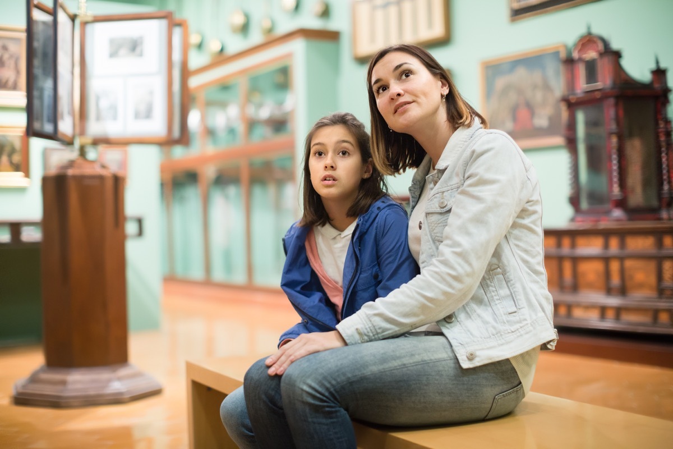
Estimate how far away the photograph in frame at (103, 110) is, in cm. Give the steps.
Edges: (105, 78), (105, 136)
Real size ~ 31.4 cm
Size in the image = 136 - 78 = 58 px
Focal length ~ 670 px
Depth = focal length * real size / size in the image = 670 * 31.4 / 58 = 362.7 cm
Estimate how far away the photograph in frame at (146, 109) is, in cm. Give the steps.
Edges: (146, 76), (146, 136)
Real size ~ 32.5 cm
Size in the image = 136 - 76 = 60 px
Depth = focal length * real size / size in the image = 670 * 32.5 / 60 = 362.9 cm
